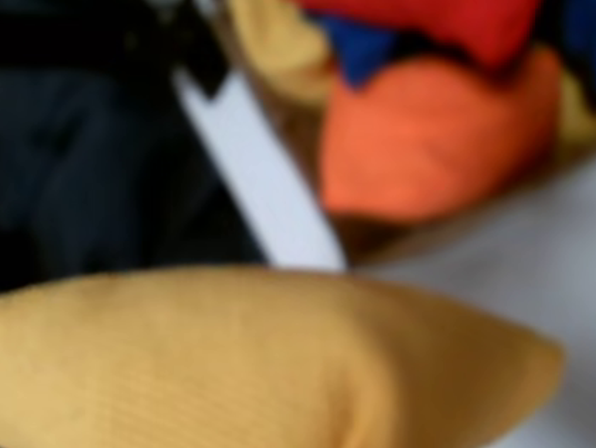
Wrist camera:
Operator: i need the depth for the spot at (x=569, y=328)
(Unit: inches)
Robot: 10.3
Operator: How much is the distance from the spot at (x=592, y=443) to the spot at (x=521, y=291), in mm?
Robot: 93
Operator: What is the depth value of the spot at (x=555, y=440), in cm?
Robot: 28.4
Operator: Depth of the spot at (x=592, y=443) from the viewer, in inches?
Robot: 10.7
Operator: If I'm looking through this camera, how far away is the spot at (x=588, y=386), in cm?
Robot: 26.5
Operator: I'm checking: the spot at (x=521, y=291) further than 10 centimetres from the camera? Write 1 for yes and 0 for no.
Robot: 1
